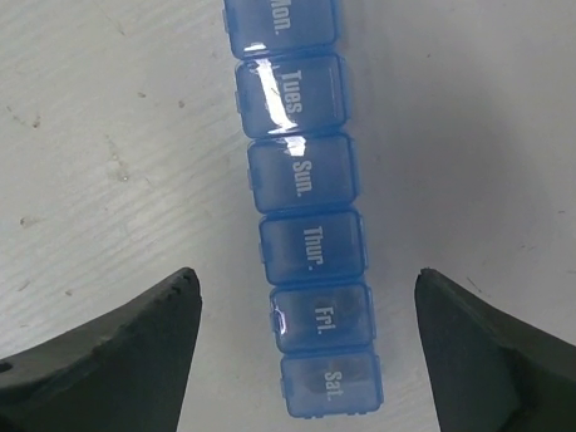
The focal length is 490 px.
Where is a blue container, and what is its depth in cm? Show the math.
Position in the image: (279, 11)
Endpoints: (224, 19), (335, 3)
Size in pixels = √((335 − 224)² + (19 − 3)²) = 112 px
Actual size ≈ 3.9 cm
Depth = focal length × actual size / size in pixels = 490 × 3.9 / 112 = 17.1 cm
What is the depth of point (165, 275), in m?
0.213
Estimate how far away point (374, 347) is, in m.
0.214
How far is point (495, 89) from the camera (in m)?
0.192
